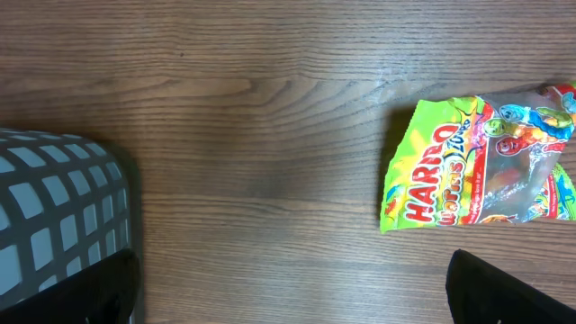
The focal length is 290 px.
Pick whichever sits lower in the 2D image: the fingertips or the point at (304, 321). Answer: the point at (304, 321)
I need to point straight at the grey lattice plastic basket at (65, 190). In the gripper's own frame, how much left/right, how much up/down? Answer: left by 0.154 m and down by 0.033 m
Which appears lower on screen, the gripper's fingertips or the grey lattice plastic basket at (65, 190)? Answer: the gripper's fingertips
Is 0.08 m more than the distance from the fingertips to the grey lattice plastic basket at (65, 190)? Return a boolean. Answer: false
